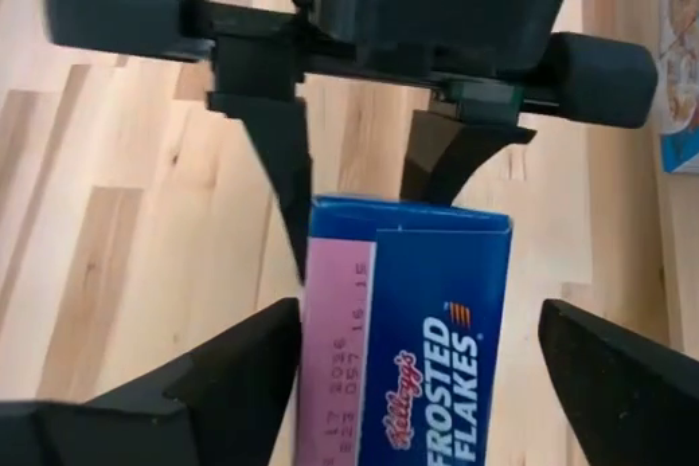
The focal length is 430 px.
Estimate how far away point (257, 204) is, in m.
0.304
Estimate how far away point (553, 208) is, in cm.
29.9
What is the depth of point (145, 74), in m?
0.332
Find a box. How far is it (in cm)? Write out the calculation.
Position in the image: (407, 261)
Edge pixels: (304, 338), (497, 354)
Size in the image = √((497 - 304)² + (354 - 338)²) = 194 px
Real size ≈ 3.8 cm
Distance from the camera = focal length × real size / size in the image = 430 × 3.8 / 194 = 8.4 cm
